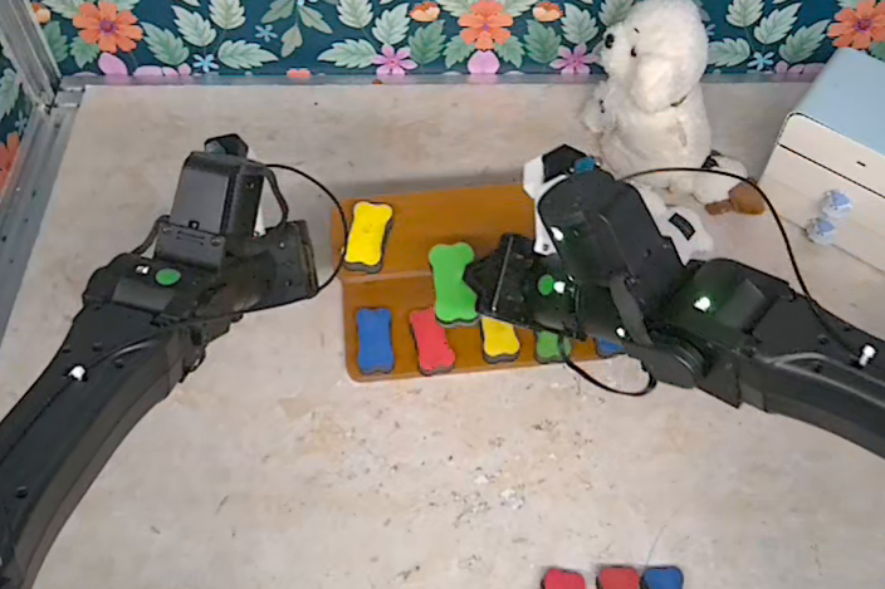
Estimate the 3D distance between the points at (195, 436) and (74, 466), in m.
0.454
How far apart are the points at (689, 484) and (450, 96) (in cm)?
56.1
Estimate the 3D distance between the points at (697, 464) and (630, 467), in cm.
6.7
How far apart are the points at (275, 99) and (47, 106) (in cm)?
31.9
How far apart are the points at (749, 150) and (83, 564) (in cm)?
88.6
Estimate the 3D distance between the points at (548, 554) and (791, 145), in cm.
50.1
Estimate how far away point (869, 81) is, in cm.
101.8
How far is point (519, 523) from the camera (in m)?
0.866
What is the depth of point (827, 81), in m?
1.013
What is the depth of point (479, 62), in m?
1.250
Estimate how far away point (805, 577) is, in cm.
83.6
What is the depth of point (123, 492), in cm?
89.4
